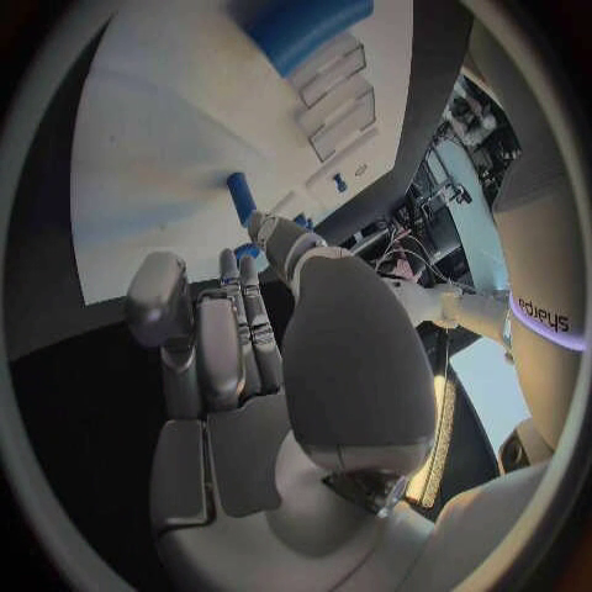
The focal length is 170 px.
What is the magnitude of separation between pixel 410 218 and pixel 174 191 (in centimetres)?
77.1

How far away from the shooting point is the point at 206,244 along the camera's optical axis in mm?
195

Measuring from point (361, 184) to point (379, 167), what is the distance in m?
0.04

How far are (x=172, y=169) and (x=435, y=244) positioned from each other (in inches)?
64.46

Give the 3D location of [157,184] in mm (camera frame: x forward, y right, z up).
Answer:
(87, -99, 65)

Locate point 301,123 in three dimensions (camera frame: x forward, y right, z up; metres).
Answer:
(0.112, 0.008, 0.116)

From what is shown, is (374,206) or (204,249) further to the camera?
(374,206)

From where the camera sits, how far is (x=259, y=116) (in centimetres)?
9.4

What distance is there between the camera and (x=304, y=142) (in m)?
0.14

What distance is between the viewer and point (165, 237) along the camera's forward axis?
0.441 ft

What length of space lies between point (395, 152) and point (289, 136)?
0.23 metres

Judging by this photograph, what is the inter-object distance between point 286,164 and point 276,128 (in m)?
0.04

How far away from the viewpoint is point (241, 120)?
3.53 inches

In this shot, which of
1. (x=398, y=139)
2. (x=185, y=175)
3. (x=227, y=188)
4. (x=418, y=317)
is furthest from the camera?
(x=418, y=317)

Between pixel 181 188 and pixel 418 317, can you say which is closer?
pixel 181 188

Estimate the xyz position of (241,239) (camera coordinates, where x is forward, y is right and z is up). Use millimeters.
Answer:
(240, -78, 67)

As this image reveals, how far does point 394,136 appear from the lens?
0.18 meters

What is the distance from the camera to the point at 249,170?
0.14 m

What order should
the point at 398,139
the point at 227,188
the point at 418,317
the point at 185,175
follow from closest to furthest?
the point at 185,175 < the point at 227,188 < the point at 398,139 < the point at 418,317

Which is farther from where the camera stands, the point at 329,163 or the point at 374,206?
the point at 374,206

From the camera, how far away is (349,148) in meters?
0.17

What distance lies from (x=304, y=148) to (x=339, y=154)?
0.06 m

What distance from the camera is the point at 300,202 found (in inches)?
9.17
